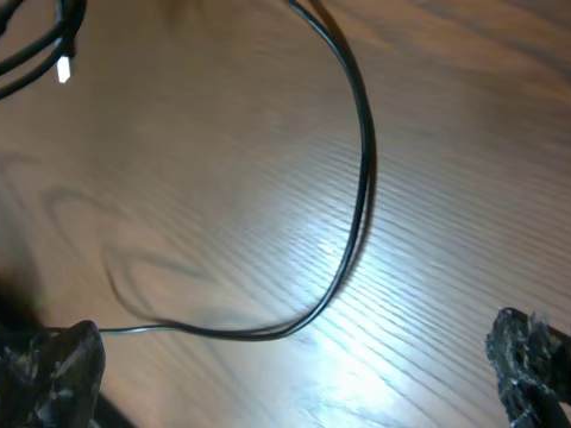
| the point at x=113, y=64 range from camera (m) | 0.294 |
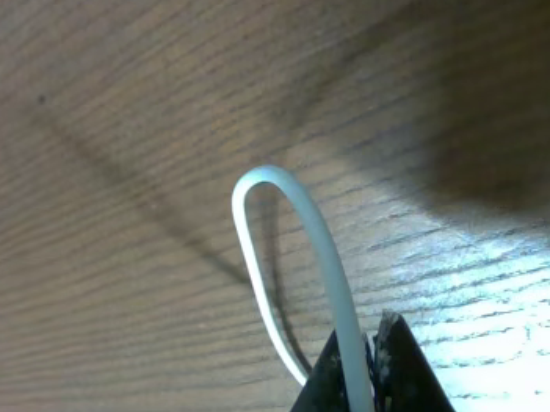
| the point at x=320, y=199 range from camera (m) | 0.137 |
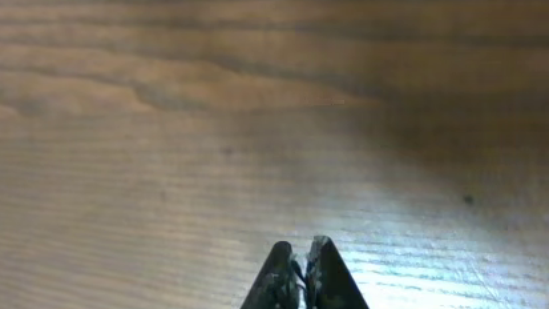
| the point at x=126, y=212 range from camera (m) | 0.198 |
